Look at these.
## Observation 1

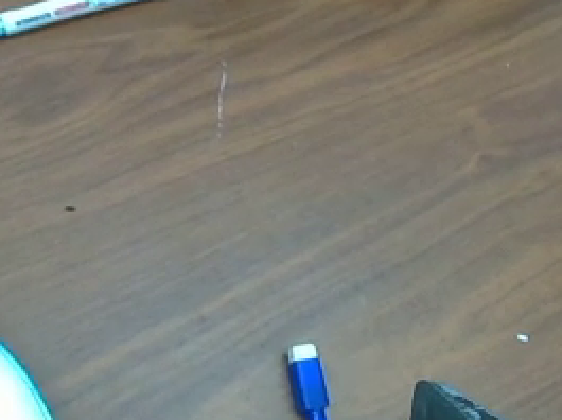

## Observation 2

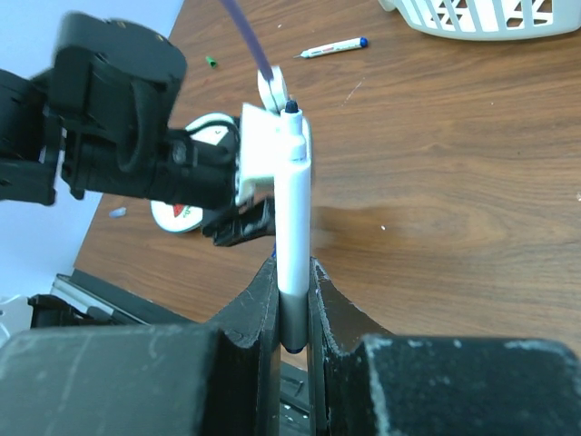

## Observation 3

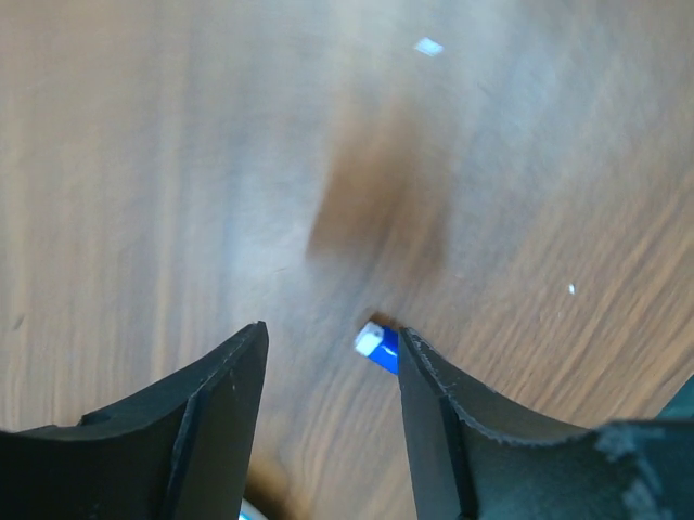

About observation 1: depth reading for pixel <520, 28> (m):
0.501
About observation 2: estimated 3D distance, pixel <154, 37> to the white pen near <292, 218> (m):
0.193
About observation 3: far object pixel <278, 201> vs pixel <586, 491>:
pixel <278, 201>
